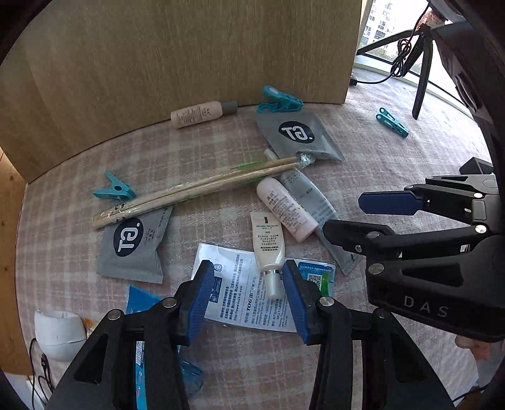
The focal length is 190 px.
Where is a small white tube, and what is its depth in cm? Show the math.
Position in the image: (268, 246)
Edges: (255, 256), (284, 254)
Span in the image = sqrt((284 - 255)^2 + (256 - 254)^2) = 29 px
Physical span: about 2.0 cm
Distance from the camera = focal length * physical span / span in the image = 190 * 2.0 / 29 = 13.1 cm
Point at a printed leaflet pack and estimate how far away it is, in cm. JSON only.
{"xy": [233, 293], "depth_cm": 12.8}
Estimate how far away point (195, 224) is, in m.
0.152
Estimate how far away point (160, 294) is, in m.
0.132
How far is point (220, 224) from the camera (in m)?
0.152
